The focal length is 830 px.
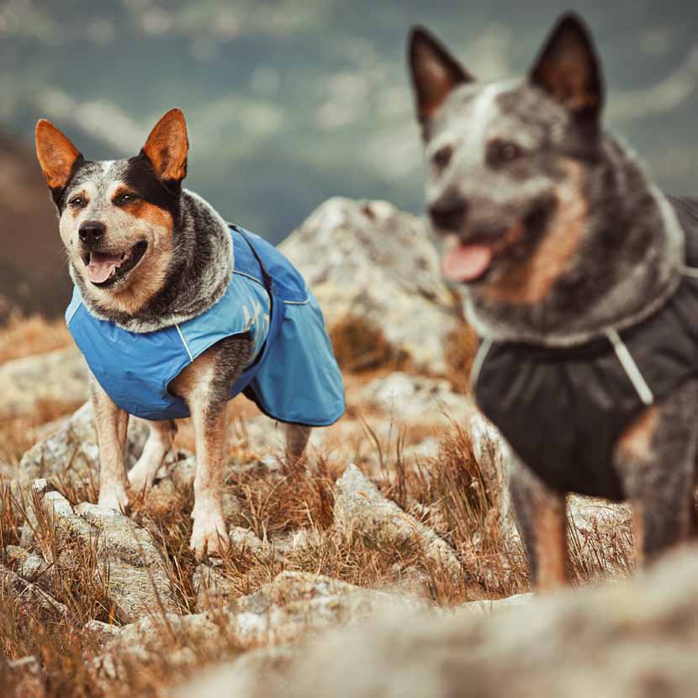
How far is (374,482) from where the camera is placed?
4.82m

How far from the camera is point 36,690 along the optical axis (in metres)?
2.54

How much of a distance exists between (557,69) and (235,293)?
2.54 m

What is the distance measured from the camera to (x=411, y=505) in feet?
14.7

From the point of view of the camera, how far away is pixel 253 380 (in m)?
4.96

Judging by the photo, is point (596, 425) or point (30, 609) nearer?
point (596, 425)

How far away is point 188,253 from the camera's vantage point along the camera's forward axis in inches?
170

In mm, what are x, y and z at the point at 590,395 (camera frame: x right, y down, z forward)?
(632, 122, 2168)

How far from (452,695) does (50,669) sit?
1937 millimetres

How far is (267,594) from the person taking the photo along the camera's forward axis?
2.95 m

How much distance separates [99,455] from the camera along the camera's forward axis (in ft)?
16.0

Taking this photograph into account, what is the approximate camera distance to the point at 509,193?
6.83 feet

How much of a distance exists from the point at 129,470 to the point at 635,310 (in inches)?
168

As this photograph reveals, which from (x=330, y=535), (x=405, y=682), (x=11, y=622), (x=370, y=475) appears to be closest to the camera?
(x=405, y=682)

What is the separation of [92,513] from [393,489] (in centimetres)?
163

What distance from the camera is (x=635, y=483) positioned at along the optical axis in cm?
215

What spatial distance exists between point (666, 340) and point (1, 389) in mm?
8980

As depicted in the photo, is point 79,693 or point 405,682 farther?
point 79,693

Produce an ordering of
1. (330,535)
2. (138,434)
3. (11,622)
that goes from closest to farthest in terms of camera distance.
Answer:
1. (11,622)
2. (330,535)
3. (138,434)

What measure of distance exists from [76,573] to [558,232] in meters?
2.90

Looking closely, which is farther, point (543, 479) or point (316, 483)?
point (316, 483)

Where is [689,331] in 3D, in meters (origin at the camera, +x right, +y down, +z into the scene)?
(0.90, -0.05, 2.19)

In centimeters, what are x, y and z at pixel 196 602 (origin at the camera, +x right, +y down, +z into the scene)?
(-68, 113, 369)
